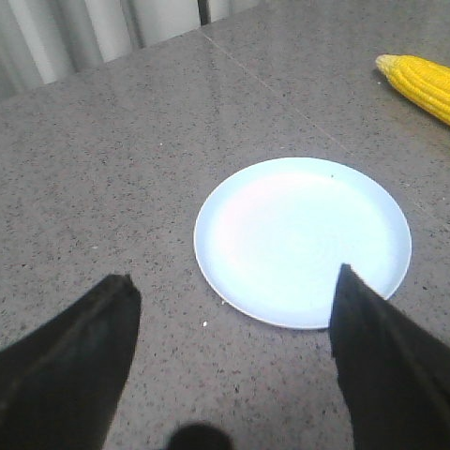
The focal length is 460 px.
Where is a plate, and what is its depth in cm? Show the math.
Location: (281, 224)
Endpoints: (210, 283), (391, 197)
Apparent size = sqrt((391 - 210)^2 + (283 - 197)^2) = 200 px
Physical size ≈ 18.0 cm
Depth = focal length * physical size / apparent size = 460 * 18.0 / 200 = 41.4 cm
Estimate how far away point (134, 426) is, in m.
0.32
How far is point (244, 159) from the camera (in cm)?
48.7
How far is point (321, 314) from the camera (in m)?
0.36
